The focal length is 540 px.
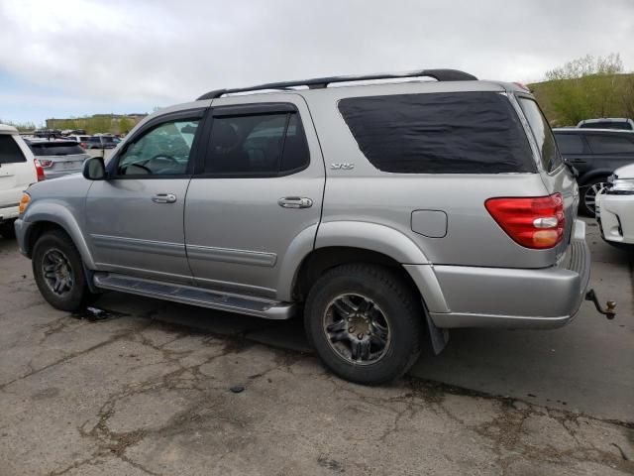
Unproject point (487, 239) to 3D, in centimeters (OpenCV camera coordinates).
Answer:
(93, 1, 295)

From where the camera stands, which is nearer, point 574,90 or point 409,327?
point 409,327

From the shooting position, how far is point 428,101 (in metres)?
3.24

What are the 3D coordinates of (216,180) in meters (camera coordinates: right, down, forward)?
(-0.73, -0.41, 3.92)

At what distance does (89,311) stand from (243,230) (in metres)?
2.22

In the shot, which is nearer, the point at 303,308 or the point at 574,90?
the point at 303,308

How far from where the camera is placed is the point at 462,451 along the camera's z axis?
2795 mm

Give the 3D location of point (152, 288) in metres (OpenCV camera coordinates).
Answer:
(-1.33, 0.40, 4.38)

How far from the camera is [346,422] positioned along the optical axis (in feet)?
10.1

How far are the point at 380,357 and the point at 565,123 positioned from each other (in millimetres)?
37946

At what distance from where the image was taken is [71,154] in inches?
457

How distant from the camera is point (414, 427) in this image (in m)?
3.03

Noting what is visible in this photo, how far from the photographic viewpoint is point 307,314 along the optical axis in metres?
3.63

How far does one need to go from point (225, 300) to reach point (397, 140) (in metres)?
1.71

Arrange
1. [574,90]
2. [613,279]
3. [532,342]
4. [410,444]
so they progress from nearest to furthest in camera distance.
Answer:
[410,444] < [532,342] < [613,279] < [574,90]

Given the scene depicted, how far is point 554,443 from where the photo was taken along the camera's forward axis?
284 cm

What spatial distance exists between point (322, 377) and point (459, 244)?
1.35 meters

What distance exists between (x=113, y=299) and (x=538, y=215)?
13.8 ft

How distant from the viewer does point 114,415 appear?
10.5 feet

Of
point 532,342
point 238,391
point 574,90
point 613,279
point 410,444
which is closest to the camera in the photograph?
point 410,444

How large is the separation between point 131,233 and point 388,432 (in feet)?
8.51

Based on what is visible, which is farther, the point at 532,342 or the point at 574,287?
the point at 532,342

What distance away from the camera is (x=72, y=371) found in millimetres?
3801
